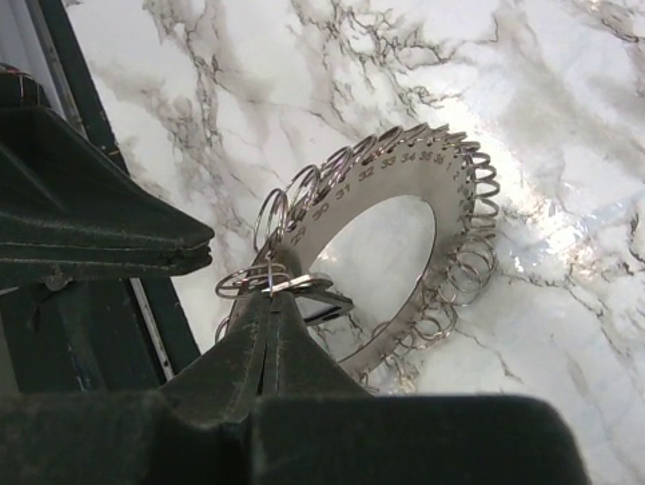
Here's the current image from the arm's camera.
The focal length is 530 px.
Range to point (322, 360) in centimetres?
9.5
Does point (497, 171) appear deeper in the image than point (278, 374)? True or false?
True
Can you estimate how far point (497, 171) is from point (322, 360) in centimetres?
21.2
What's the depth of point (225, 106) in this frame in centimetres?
36.3
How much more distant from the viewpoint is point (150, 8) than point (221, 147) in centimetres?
5.7
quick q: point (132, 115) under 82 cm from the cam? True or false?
True
